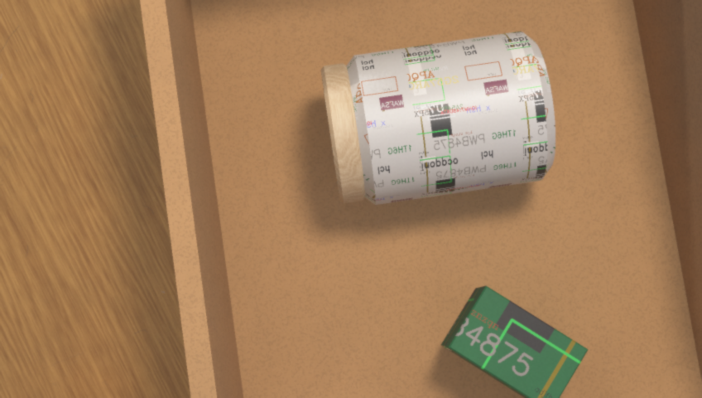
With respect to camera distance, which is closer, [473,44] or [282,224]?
[473,44]

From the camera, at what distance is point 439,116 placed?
1.881ft

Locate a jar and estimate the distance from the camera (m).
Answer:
[439, 118], 0.573 m

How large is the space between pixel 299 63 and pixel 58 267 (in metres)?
0.195

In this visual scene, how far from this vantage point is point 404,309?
64.8 cm

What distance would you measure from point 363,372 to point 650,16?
0.901 feet

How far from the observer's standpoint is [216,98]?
0.662m

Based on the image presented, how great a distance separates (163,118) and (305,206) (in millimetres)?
139

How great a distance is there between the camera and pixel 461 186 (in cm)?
60.0

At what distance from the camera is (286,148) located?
659mm

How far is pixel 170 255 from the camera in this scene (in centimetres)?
65.6

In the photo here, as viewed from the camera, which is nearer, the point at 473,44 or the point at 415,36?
the point at 473,44

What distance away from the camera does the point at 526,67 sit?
578mm

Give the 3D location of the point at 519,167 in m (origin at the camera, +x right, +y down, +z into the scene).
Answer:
(0.093, -0.017, 0.591)

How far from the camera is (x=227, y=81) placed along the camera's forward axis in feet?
2.177

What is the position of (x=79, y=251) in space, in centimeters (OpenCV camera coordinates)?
(-16.7, 3.2, 65.6)

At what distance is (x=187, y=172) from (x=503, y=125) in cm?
17.1

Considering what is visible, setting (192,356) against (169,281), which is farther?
(169,281)
